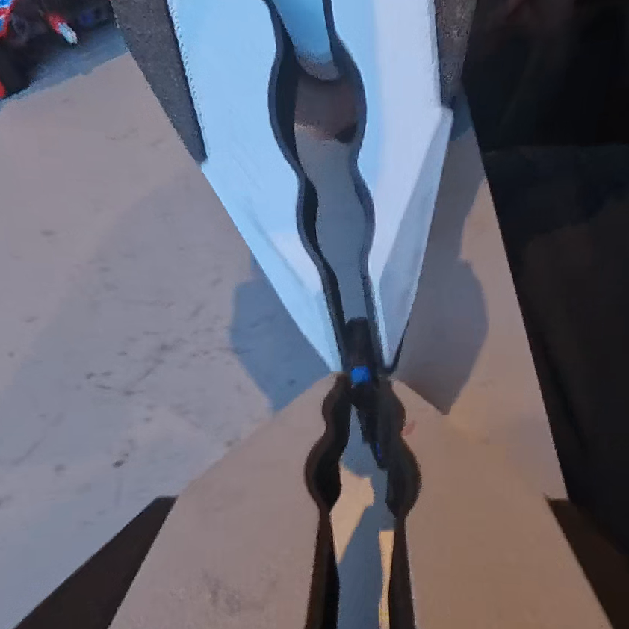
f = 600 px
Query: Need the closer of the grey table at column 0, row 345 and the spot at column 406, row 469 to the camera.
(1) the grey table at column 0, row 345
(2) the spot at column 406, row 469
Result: (2) the spot at column 406, row 469
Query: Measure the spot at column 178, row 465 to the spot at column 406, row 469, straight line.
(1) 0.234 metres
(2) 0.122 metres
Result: (2) 0.122 metres
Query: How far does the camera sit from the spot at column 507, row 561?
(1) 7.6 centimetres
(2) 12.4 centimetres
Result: (1) 7.6 centimetres
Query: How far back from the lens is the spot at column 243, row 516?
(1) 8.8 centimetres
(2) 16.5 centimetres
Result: (1) 8.8 centimetres
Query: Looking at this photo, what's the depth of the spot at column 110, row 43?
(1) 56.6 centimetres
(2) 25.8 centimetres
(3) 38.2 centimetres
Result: (3) 38.2 centimetres
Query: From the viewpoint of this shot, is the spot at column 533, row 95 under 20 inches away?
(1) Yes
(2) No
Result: (2) No
